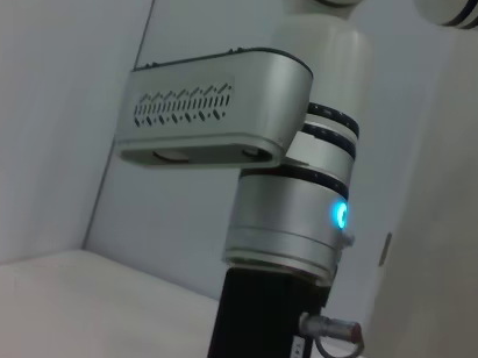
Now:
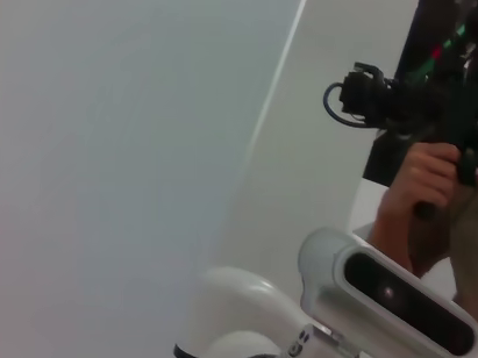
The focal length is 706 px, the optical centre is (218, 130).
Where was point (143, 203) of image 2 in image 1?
[376, 27]
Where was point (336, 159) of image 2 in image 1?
out of view
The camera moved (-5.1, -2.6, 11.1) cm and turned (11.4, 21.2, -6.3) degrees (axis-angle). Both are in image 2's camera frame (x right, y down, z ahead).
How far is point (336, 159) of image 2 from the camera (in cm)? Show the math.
In image 1: out of view, so can't triangulate
Estimated depth ≈ 170.6 cm
